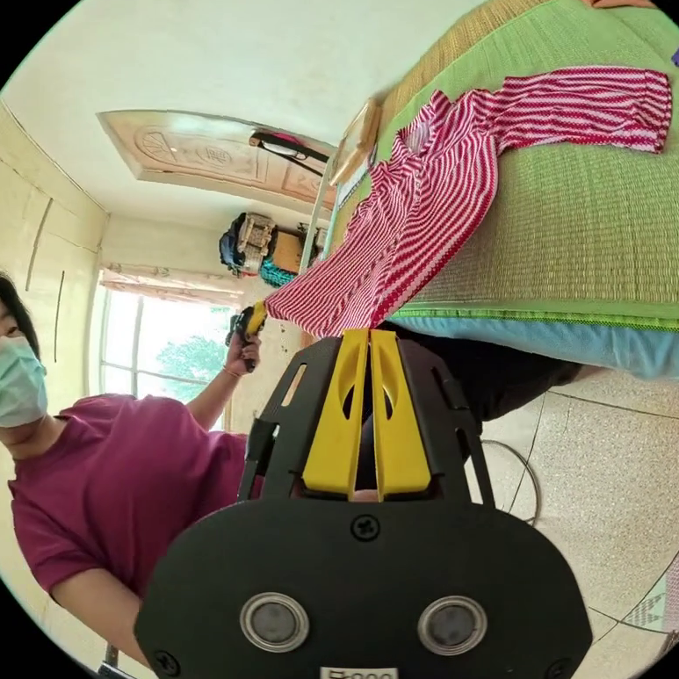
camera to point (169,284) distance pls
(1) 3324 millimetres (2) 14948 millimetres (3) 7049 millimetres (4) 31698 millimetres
(1)
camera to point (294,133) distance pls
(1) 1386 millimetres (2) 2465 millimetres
(1)
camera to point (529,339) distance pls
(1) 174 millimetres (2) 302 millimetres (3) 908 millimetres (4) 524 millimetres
(2)
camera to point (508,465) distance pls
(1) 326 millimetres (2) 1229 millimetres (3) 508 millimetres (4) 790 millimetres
(4)
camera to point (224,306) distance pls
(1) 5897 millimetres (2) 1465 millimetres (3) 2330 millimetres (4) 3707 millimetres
(4)
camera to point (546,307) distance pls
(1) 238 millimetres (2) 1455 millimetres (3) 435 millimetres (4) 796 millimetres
(1)
